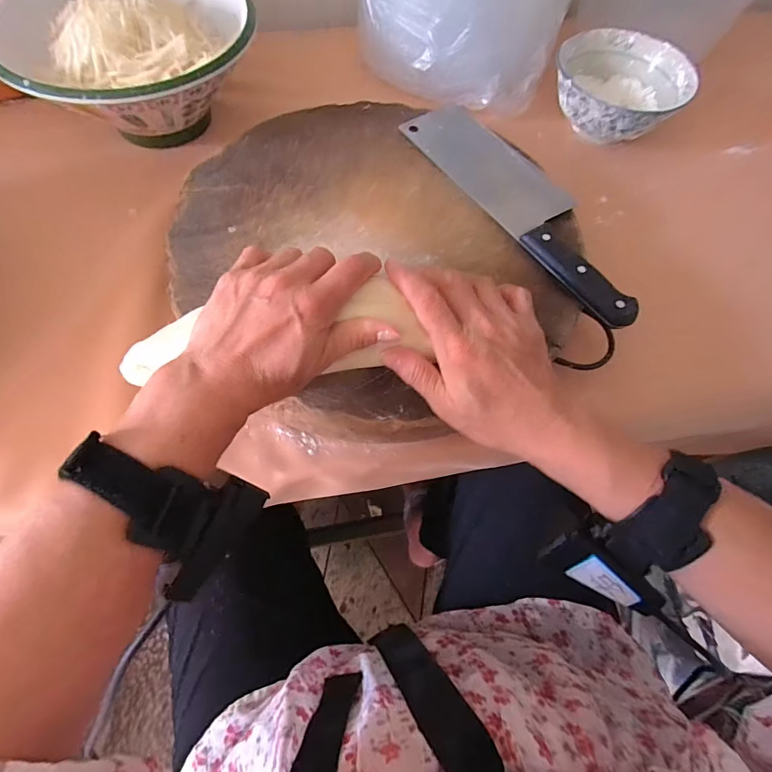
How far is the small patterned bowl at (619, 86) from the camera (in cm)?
48.0
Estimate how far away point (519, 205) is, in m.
0.380
